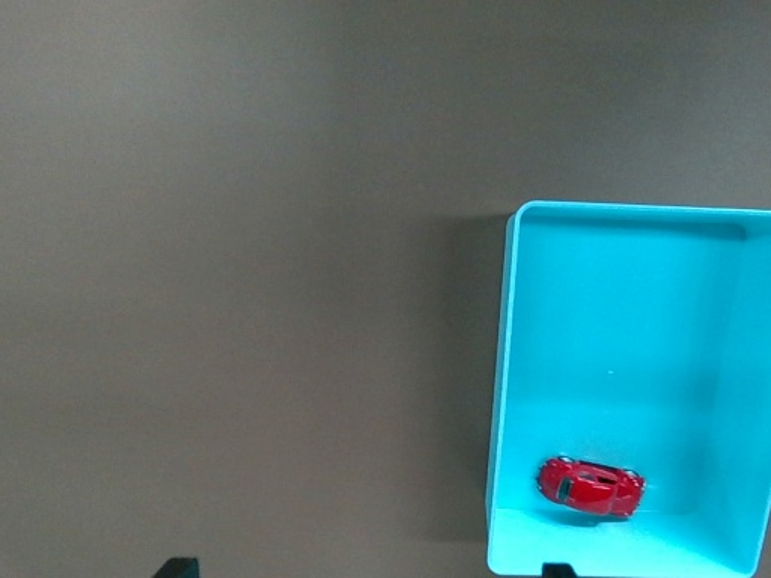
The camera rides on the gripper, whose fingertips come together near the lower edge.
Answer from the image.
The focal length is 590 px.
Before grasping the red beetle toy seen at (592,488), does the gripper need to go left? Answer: Nope
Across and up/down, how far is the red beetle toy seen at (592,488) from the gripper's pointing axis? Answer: Move the gripper 0.184 metres right and 0.102 metres down.
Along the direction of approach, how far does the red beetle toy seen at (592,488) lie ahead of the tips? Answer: I'd say 0.375 metres.
